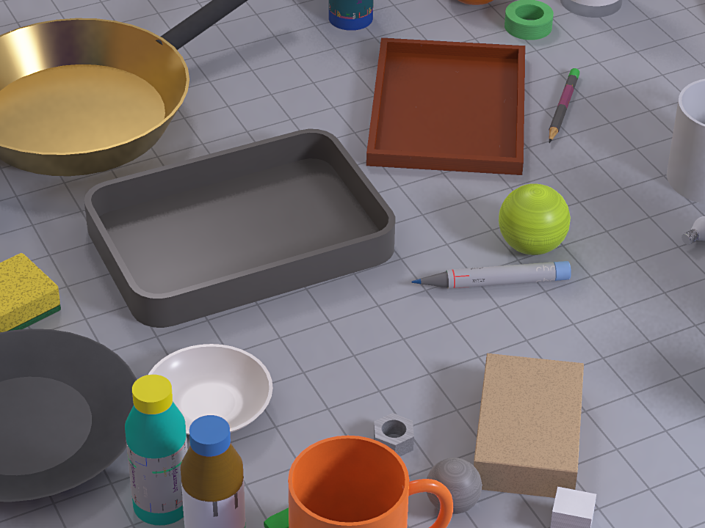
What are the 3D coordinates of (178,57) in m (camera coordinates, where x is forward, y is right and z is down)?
(1.825, -0.179, -0.213)

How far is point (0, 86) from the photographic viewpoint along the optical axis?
1847mm

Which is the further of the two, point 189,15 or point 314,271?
point 189,15

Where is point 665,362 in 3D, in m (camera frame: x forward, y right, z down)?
(1.553, 0.275, 0.087)

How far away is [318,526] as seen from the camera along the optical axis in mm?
1281

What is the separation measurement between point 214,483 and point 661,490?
0.377 metres

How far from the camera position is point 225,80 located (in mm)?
1872

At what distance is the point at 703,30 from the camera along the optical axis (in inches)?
77.00

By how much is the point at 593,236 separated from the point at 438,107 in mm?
247

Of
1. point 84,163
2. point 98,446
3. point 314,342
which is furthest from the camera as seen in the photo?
point 84,163

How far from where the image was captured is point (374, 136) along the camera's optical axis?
1.774 meters

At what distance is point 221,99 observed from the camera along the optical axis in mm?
1846

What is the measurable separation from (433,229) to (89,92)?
0.412 meters

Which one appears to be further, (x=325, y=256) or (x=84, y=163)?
(x=84, y=163)

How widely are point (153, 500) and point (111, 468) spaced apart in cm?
7.9

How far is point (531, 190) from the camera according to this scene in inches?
64.15

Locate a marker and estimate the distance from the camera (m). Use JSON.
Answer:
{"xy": [499, 275], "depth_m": 1.617}

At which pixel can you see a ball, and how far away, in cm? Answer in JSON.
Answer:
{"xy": [534, 219], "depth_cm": 161.6}

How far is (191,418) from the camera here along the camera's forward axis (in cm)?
148.9
